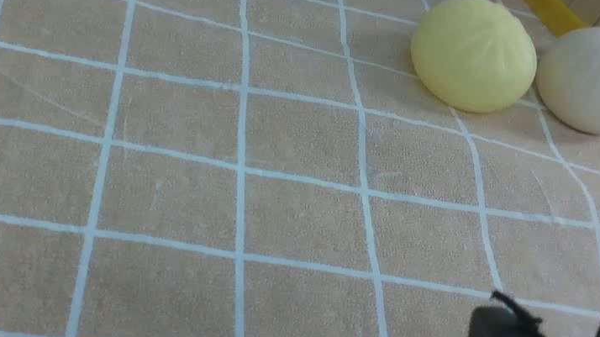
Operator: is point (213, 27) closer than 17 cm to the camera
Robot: no
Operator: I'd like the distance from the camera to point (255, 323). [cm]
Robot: about 23.6 cm
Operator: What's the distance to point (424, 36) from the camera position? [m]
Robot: about 0.336 m
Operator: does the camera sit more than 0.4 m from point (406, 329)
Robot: no
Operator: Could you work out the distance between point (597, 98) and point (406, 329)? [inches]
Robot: about 6.3 in
